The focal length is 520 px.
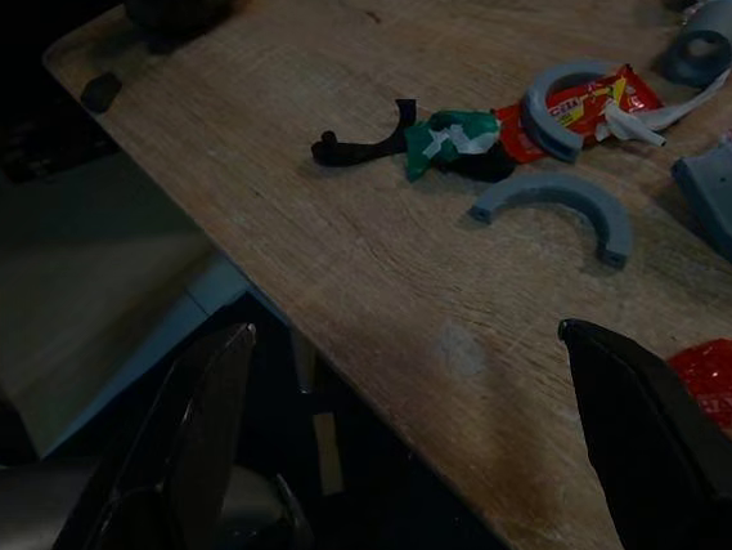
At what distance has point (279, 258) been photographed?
0.239m

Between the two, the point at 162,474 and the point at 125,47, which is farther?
the point at 125,47

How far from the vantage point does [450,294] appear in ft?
0.687

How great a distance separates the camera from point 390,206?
243mm

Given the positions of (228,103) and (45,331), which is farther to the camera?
(45,331)

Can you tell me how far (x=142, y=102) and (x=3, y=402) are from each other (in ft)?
2.824

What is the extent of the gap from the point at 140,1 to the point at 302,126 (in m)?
0.155

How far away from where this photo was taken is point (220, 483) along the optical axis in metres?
0.087

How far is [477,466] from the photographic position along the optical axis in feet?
0.561

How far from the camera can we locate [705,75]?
0.247 metres

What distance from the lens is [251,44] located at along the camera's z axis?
13.83 inches

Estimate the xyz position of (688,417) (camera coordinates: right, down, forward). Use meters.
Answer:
(0.046, 0.020, 0.074)

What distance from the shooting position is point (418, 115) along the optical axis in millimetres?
276

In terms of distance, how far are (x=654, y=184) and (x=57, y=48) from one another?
1.385ft

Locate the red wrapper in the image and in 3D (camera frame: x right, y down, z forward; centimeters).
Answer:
(730,383), at (11.4, 3.4, 16.4)

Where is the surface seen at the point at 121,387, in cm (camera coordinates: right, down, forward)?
(-43.0, 19.7, 93.0)

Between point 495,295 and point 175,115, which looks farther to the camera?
point 175,115

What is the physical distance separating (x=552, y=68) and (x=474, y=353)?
0.157 m
